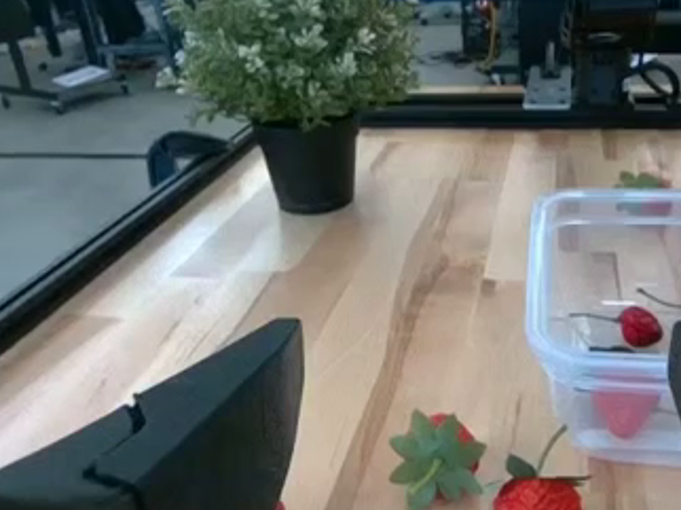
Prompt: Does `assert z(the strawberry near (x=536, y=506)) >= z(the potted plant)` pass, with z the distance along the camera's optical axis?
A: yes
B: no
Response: B

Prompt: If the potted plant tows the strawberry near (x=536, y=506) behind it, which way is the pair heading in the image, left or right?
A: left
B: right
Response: A

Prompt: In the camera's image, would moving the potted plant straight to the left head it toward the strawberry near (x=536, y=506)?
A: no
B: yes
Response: A

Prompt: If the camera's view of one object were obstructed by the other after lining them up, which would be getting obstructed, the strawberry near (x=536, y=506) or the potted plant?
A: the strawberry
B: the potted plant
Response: B

